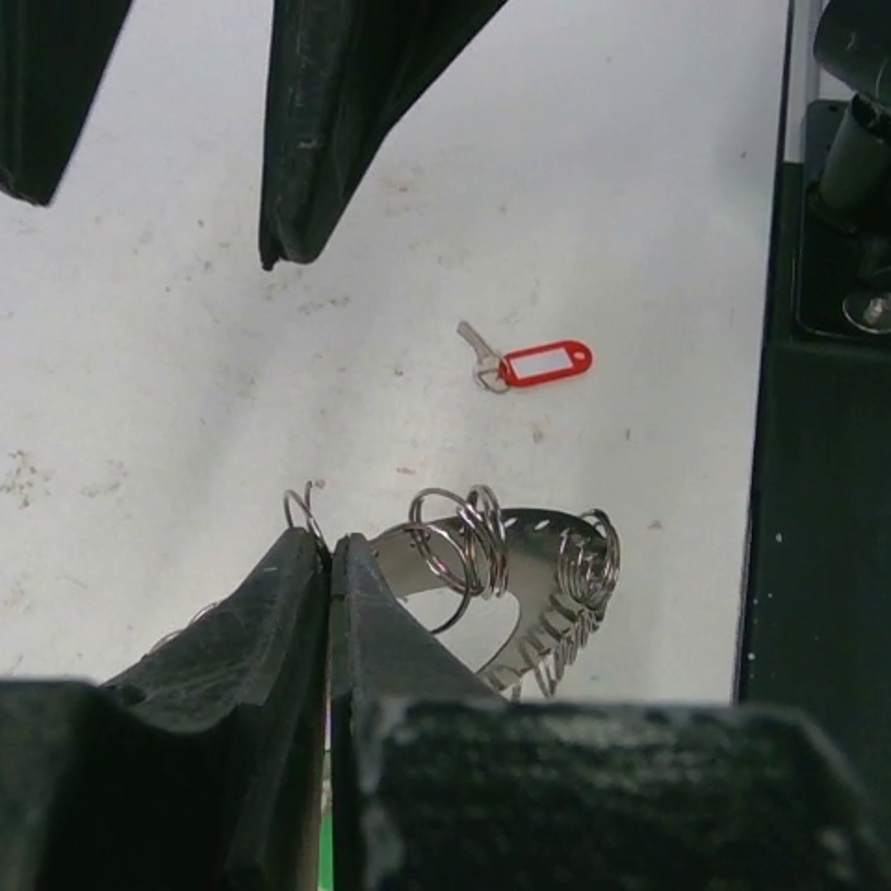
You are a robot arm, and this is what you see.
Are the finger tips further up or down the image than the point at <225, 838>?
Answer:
up
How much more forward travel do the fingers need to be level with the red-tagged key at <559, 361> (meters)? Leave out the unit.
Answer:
0.220
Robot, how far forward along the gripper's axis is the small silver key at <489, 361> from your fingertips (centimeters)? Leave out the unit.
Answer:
22.6
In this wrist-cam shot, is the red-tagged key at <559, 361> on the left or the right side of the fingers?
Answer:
right
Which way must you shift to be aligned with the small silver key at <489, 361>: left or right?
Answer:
right
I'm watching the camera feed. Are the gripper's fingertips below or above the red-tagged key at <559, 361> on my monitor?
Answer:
below
